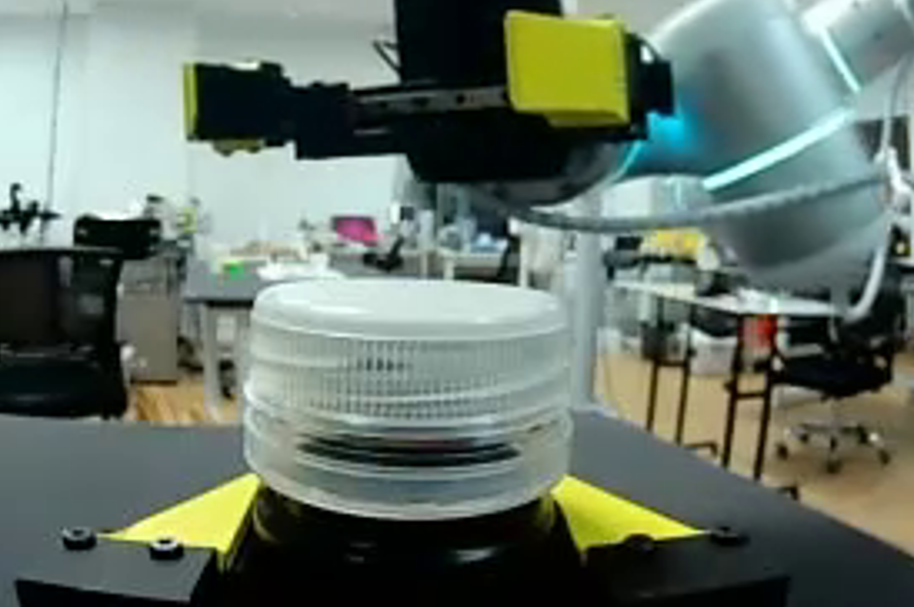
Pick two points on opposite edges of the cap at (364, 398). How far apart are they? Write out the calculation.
Actual size: about 4.1 cm
Edges: (245, 398), (568, 398)
Size in pixels = 568 - 245 = 323 px
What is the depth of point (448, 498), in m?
0.08
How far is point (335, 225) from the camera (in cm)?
462.1
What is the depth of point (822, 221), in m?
0.34
